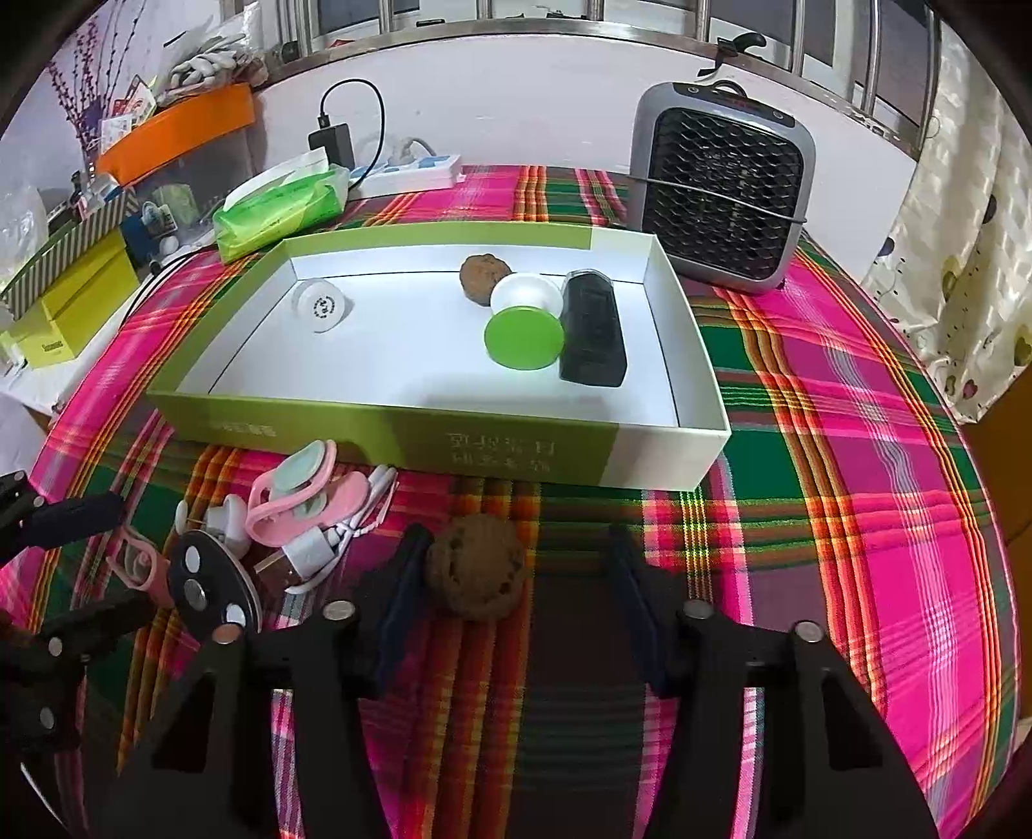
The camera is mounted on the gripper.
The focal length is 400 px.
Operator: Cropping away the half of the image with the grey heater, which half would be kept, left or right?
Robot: Left.
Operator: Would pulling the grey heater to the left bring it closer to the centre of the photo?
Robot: Yes.
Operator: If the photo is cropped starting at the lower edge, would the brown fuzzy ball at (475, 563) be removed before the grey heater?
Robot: Yes.
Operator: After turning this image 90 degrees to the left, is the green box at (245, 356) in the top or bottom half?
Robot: Bottom.
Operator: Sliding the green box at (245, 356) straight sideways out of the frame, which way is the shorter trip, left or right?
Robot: Left.
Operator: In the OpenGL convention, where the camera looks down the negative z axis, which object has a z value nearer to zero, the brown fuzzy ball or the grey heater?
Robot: The brown fuzzy ball.
